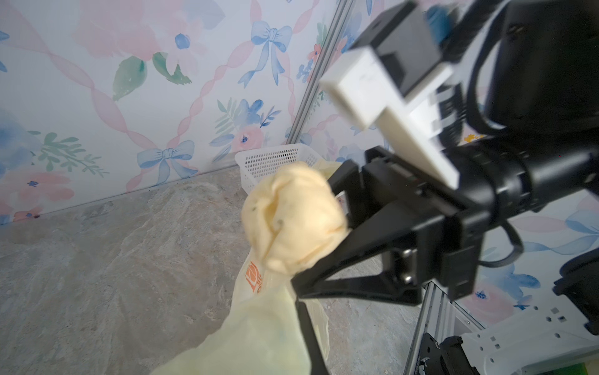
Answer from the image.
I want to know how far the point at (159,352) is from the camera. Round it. 14 inches.
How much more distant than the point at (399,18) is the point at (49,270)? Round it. 11 inches.
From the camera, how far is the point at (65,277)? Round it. 14 inches.
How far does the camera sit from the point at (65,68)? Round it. 13 inches.
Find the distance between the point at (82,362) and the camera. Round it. 12 inches.
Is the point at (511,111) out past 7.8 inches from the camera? No.
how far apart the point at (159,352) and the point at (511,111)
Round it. 20 inches.
